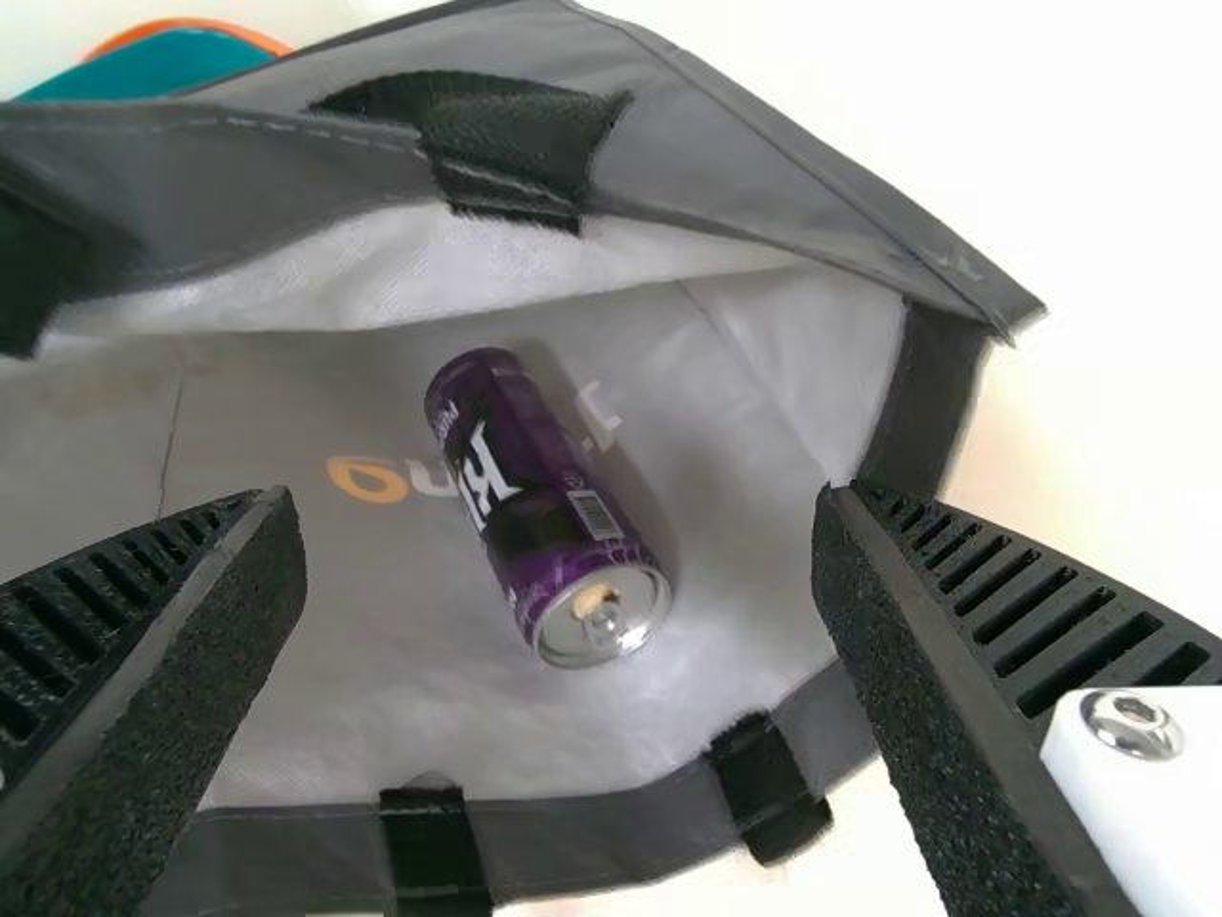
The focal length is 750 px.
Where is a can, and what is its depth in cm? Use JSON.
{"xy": [547, 509], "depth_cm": 28.0}
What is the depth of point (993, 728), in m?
0.066
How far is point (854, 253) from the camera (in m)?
0.140
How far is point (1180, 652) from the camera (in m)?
0.072
